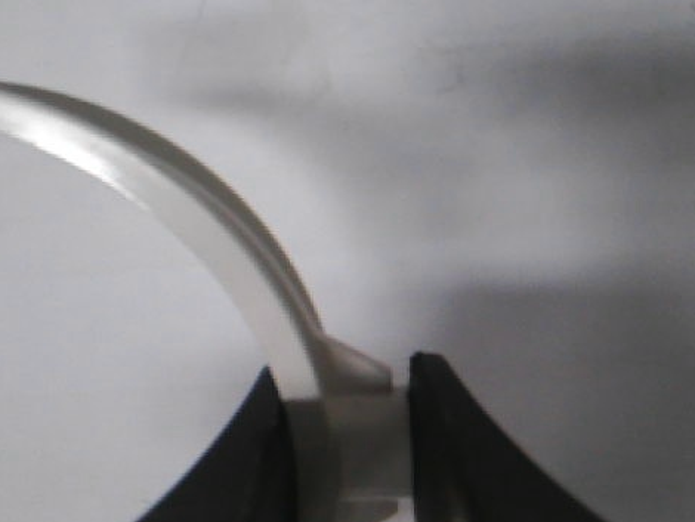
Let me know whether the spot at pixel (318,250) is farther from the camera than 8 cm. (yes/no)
Yes.
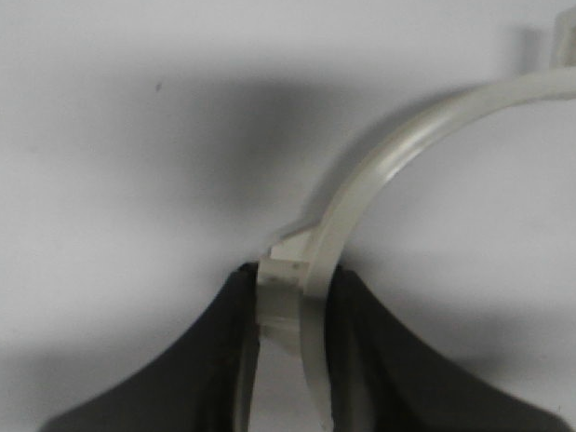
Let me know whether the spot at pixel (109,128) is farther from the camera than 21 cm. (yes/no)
No.
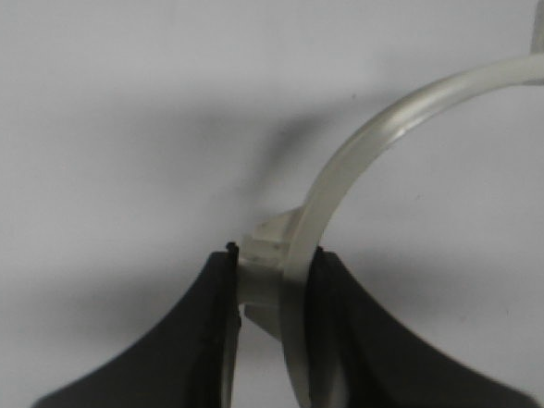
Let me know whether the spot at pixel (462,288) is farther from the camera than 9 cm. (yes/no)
Yes.
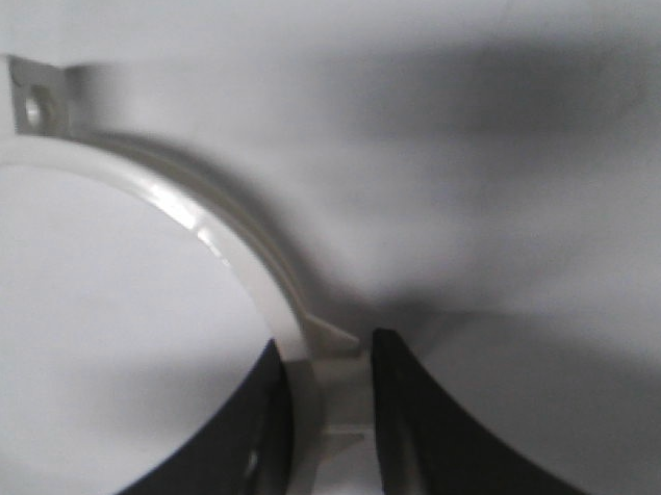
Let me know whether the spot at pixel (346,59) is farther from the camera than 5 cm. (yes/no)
Yes.
